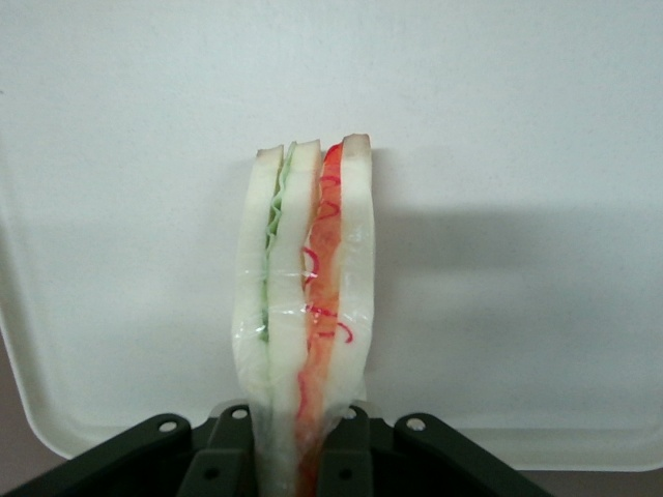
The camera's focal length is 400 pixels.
Give me the range from the camera to the spot at pixel (529, 52). Use millimetres. Answer in a sentence.
In this image, the depth of the spot at pixel (529, 52) is roughly 178 mm.
The spot at pixel (44, 221): how much farther than the sandwich located at (306, 311) (millimetres)? Answer in a sentence.
The spot at pixel (44, 221) is more remote from the camera than the sandwich located at (306, 311) by 101 mm.
How far away does the tray located at (539, 124) sit from the point where this was shot (millimetres)? Answer in a sentence.
Relative to the camera, the tray located at (539, 124) sits at a depth of 185 mm.
Depth estimate for the spot at pixel (388, 315), please. Use millimetres. Answer in a sentence.
Along the camera's viewing axis, the spot at pixel (388, 315) is 213 mm out.
